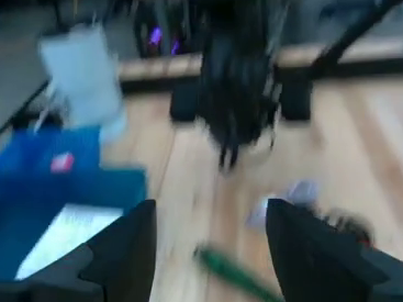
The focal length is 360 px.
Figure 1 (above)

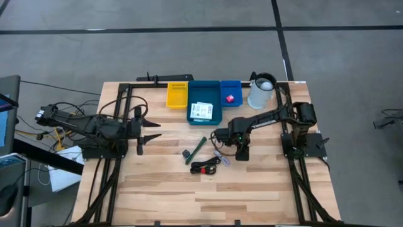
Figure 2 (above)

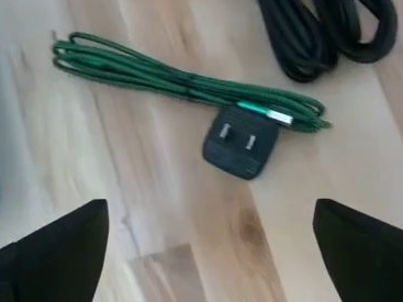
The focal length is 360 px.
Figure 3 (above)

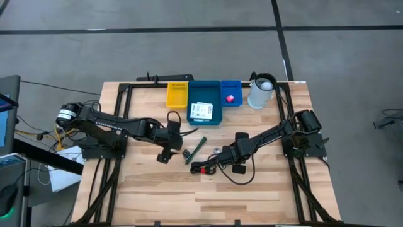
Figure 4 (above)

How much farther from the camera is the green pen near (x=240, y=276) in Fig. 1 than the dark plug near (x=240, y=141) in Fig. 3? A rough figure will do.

19 centimeters.

